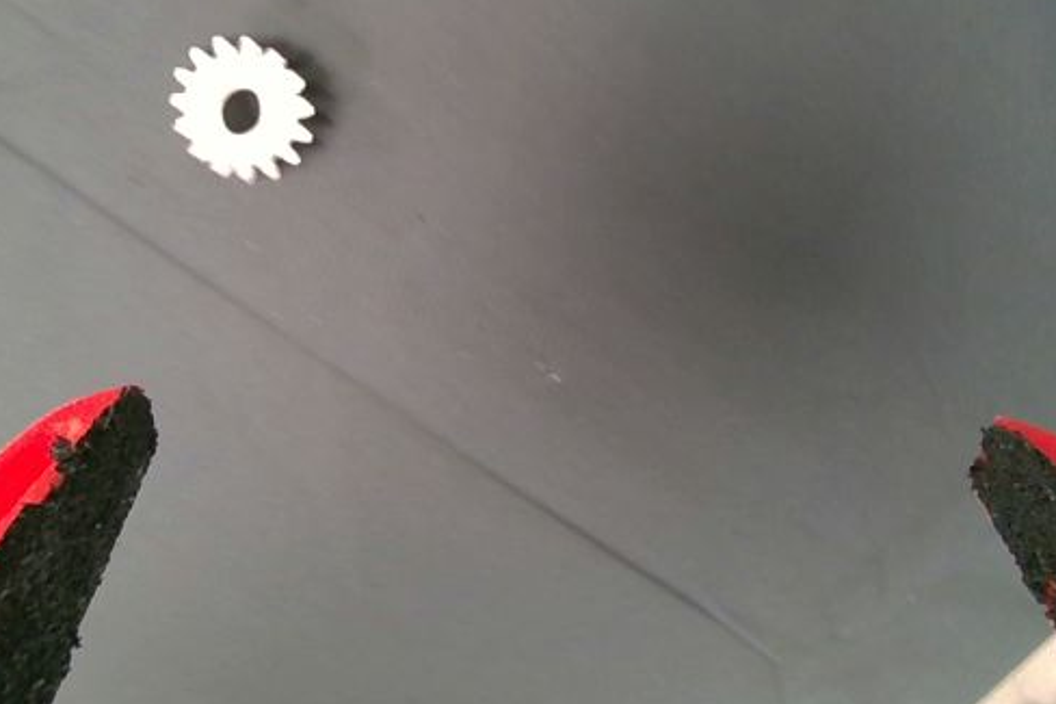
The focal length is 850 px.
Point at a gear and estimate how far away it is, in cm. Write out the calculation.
Location: (241, 102)
Endpoints: (190, 68), (297, 152)
Size in the image = sqrt((297 - 190)**2 + (152 - 68)**2) = 136 px
Real size ~ 3.9 cm
Distance from the camera = focal length * real size / size in the image = 850 * 3.9 / 136 = 24.4 cm
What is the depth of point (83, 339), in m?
0.30
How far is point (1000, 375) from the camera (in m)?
0.26
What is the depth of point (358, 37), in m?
0.26
